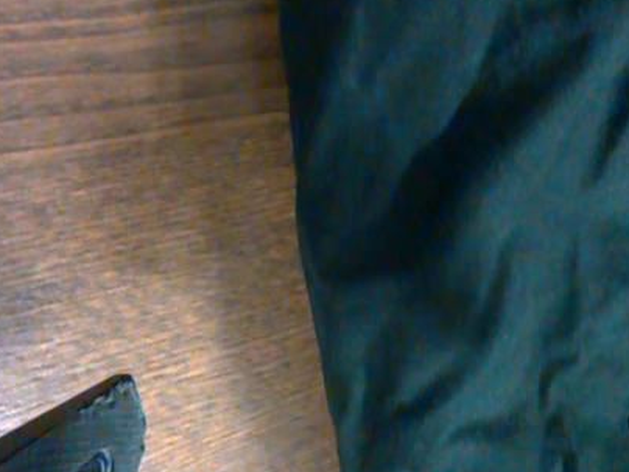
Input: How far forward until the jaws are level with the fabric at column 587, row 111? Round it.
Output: 8 centimetres
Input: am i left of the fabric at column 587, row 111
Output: Yes
